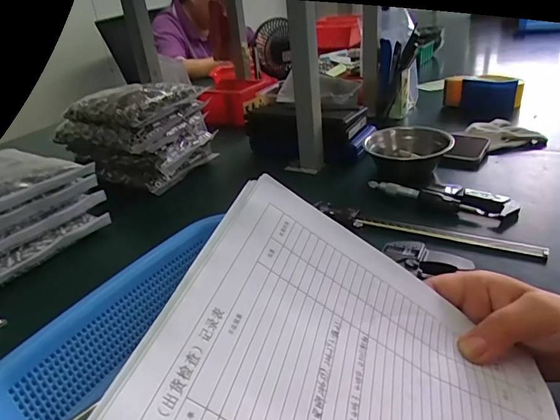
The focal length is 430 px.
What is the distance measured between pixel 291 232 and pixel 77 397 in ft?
0.790

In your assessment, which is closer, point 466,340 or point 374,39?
point 466,340

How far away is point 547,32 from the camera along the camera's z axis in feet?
3.446

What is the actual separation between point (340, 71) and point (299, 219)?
94.8 centimetres

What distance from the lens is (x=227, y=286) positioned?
0.204m

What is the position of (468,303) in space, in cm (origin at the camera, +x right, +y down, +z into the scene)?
(12.2, 6.0, 27.8)

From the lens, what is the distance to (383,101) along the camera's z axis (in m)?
0.817

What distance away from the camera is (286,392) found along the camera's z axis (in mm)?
184

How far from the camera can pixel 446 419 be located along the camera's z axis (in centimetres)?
21.5

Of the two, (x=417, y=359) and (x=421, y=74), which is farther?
(x=421, y=74)

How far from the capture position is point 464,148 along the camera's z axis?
63.5 cm

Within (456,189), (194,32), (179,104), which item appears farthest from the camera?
(194,32)

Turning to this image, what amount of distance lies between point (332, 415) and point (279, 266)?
7.7 cm

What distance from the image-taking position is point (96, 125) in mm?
661

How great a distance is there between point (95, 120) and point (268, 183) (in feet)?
1.592

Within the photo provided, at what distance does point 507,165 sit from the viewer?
630 millimetres

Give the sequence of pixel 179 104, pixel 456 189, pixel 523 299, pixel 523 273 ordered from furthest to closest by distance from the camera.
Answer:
pixel 179 104 > pixel 456 189 > pixel 523 273 > pixel 523 299

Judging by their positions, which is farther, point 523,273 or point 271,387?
point 523,273

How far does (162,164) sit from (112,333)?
324 mm

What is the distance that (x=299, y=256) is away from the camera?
0.790ft

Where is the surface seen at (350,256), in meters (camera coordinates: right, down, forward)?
(0.043, 0.028, 0.260)

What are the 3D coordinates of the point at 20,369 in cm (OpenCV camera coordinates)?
(-18.5, 11.4, 30.6)

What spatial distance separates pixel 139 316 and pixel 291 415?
0.250 meters
